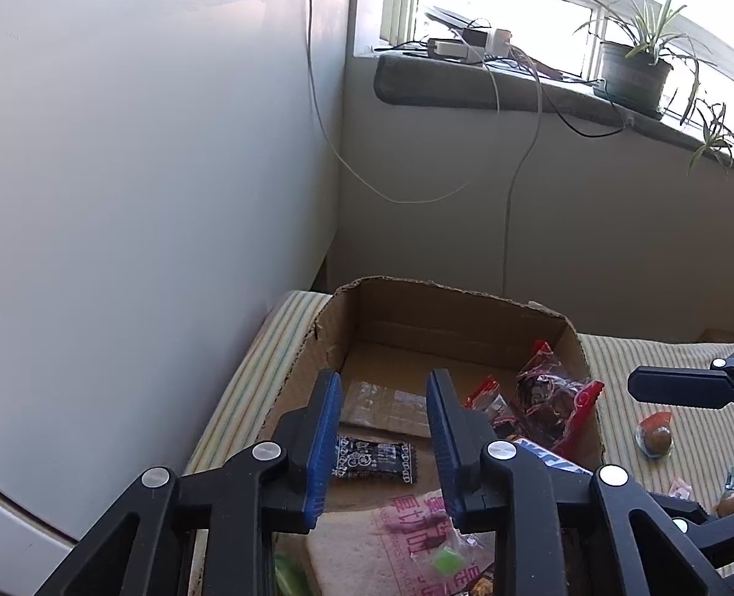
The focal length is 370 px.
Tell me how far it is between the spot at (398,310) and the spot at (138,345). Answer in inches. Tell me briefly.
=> ~7.1 inches
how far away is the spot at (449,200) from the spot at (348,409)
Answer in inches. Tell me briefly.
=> My estimate is 18.0 inches.
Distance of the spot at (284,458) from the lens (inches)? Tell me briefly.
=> It's roughly 3.1 inches from the lens.
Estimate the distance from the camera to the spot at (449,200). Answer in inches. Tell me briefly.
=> It's roughly 23.8 inches from the lens.
